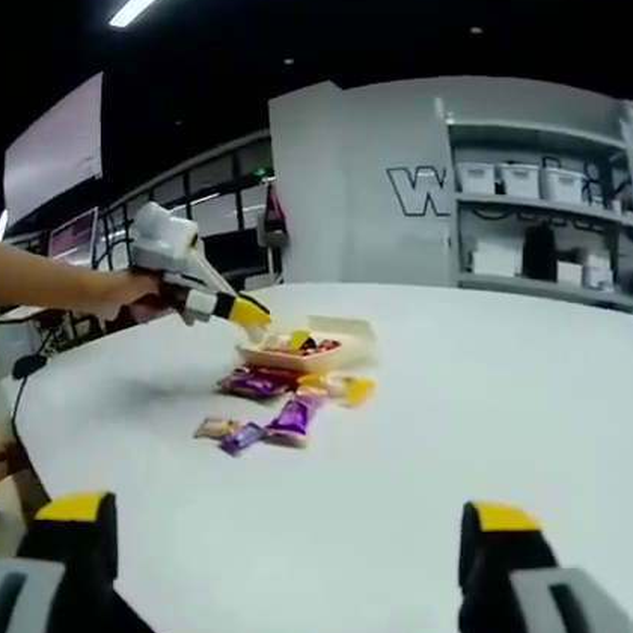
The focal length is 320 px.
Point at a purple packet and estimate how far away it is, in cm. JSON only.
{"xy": [247, 436], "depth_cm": 26.7}
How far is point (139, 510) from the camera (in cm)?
19.3
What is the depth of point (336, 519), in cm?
18.0
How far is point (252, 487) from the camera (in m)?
0.22
